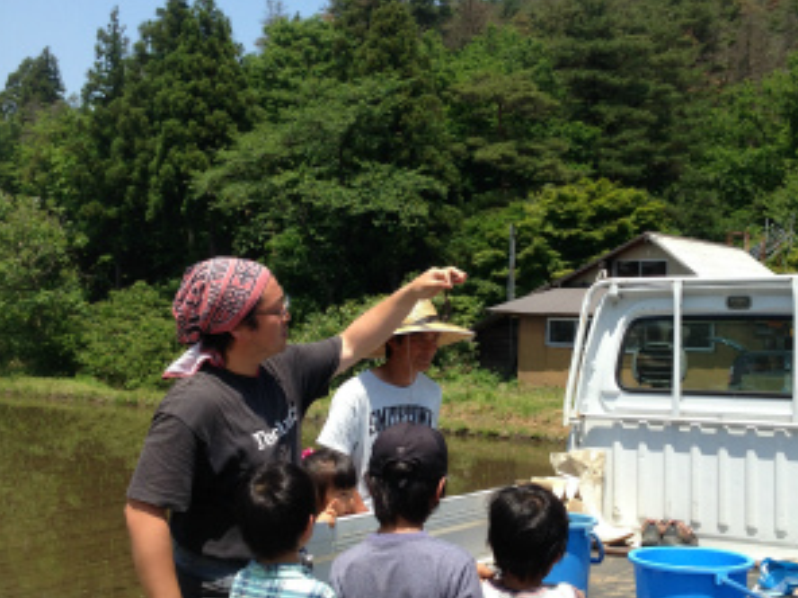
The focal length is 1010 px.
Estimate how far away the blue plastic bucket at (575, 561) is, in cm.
350.2
